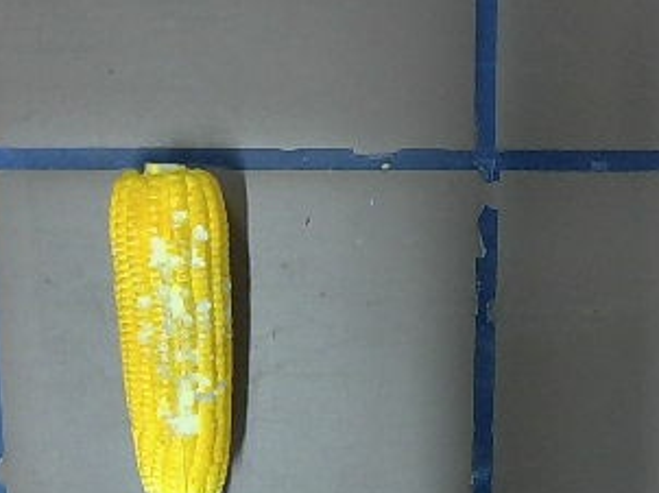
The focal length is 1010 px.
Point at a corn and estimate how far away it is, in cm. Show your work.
Position in the image: (166, 208)
Edges: (122, 364), (231, 355)
Size in pixels = sqrt((231 - 122)^2 + (364 - 355)^2) = 109 px
Physical size ≈ 4.7 cm
Distance = focal length * physical size / size in pixels = 1010 * 4.7 / 109 = 43.6 cm
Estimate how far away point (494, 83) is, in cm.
46.7
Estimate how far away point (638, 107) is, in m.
0.47
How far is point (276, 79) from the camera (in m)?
0.47
